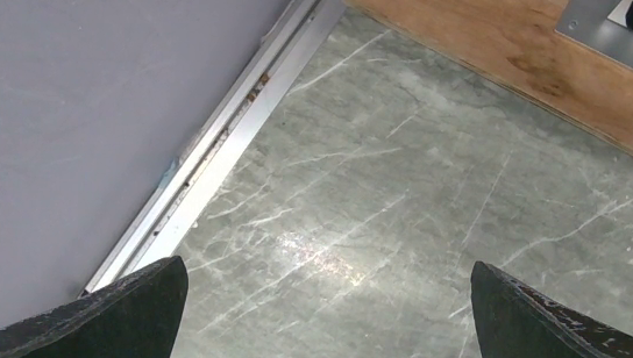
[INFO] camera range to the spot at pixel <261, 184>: 42.1 centimetres
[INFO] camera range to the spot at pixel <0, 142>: 29.4 centimetres
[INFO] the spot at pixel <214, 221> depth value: 41.7 centimetres
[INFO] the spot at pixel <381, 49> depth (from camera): 44.0 centimetres
